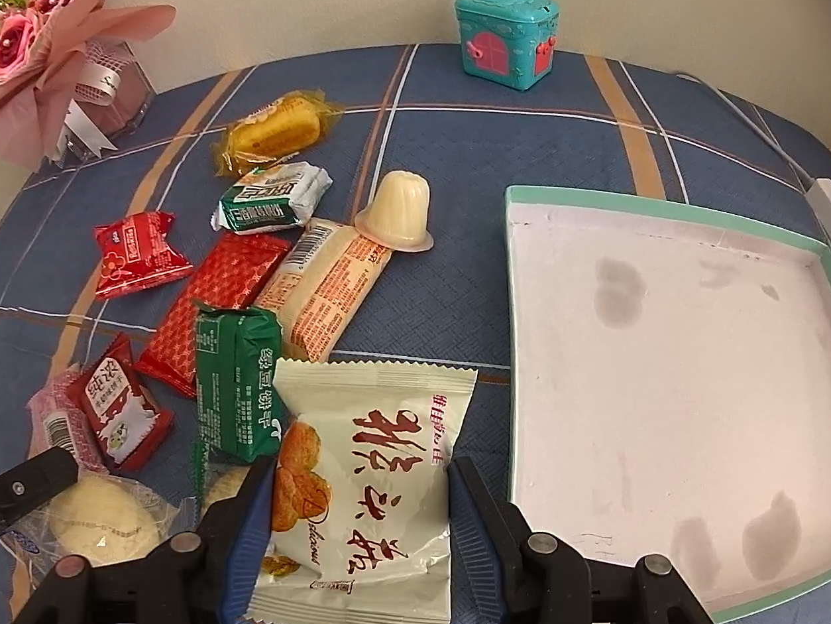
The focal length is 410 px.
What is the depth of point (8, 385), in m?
0.285
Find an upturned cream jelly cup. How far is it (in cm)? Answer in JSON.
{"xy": [398, 209], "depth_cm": 21.4}
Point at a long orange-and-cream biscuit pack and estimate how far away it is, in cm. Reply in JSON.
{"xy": [329, 282], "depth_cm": 21.1}
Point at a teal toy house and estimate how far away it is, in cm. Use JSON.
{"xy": [507, 36], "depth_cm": 24.5}
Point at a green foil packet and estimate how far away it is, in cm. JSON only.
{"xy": [236, 388], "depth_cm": 18.5}
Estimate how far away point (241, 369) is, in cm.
18.3
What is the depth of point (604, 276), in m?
0.204
